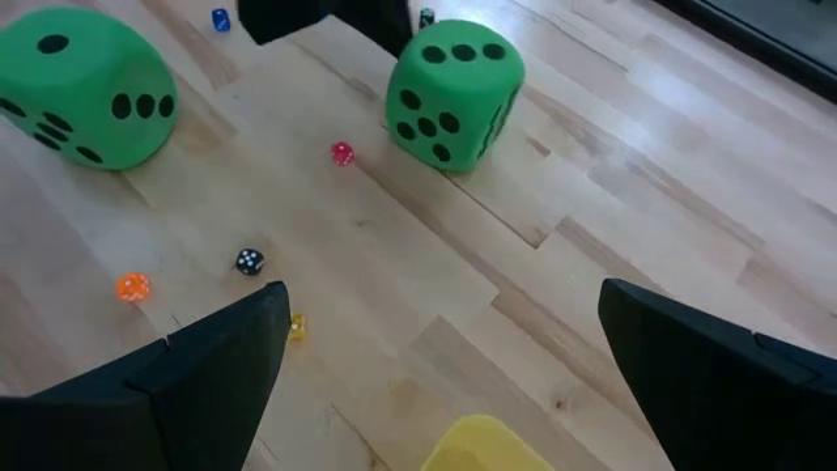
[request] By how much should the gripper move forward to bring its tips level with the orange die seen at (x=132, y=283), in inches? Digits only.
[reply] 5.7
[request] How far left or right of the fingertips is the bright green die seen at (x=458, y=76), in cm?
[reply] 1.5 to the right
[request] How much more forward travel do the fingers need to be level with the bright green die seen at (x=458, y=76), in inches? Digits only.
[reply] 7.4
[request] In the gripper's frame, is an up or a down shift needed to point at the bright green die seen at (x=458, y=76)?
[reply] up
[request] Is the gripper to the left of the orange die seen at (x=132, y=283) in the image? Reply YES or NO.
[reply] NO
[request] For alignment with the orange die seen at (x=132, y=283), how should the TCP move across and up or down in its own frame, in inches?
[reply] 7.5 to the left; 2.7 down
